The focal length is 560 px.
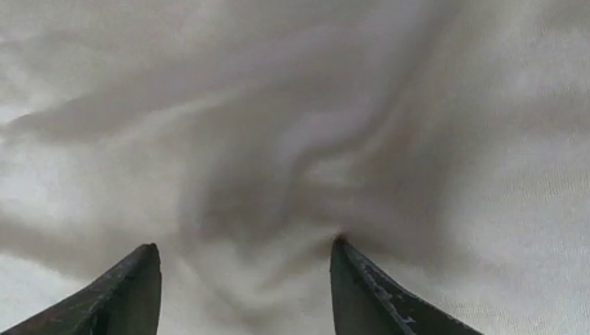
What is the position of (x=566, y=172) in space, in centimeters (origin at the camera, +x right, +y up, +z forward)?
(6.2, -0.1, 13.1)

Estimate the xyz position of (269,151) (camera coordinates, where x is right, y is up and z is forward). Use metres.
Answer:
(-0.007, 0.004, 0.148)

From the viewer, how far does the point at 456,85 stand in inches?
5.13

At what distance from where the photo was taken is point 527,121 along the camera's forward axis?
129 millimetres

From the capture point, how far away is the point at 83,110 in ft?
0.520

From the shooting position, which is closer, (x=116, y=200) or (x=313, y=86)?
(x=313, y=86)

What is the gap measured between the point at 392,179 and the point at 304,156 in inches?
0.91

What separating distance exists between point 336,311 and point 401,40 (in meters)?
0.069

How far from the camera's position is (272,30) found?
137mm

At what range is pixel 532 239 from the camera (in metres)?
0.138

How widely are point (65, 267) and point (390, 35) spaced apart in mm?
128

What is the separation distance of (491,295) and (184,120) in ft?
0.304

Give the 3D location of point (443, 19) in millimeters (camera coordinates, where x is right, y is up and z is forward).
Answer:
(33, 33, 126)

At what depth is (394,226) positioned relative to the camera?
14.6 cm

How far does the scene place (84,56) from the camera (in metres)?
0.152

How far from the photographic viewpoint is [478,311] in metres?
0.148

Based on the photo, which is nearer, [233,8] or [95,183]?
[233,8]

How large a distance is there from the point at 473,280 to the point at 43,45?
0.134 metres

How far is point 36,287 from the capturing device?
0.187 m

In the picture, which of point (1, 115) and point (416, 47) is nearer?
point (416, 47)
